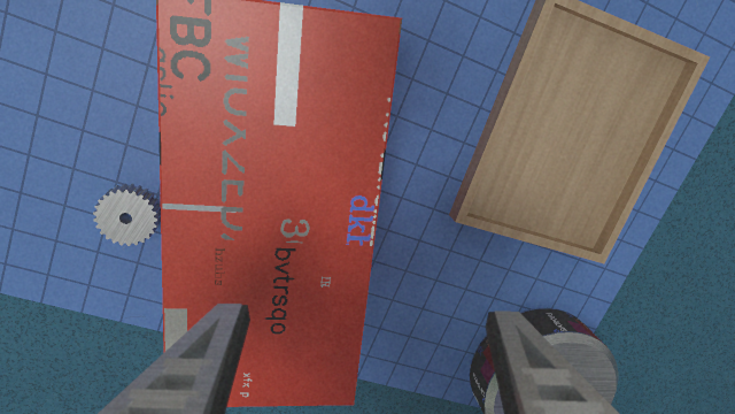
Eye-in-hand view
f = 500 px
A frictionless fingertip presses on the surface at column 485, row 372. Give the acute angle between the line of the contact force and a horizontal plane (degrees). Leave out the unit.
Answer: 0
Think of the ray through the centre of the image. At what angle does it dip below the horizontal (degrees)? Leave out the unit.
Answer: 69
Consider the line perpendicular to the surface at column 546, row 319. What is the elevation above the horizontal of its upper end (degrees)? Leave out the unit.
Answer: 0
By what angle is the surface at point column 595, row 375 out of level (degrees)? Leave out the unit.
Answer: 0
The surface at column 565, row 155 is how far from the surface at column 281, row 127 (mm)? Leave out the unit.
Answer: 179
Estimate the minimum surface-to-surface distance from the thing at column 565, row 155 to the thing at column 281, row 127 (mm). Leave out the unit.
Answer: 59
